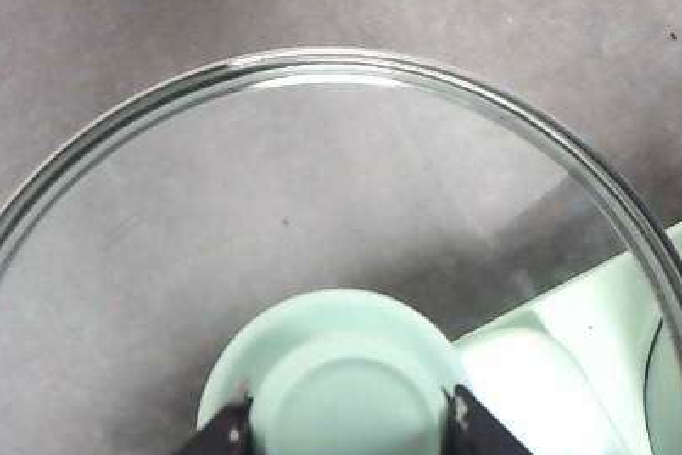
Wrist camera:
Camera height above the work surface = 36 centimeters.
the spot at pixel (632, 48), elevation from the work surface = 0 centimeters.
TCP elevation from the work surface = 23 centimeters.
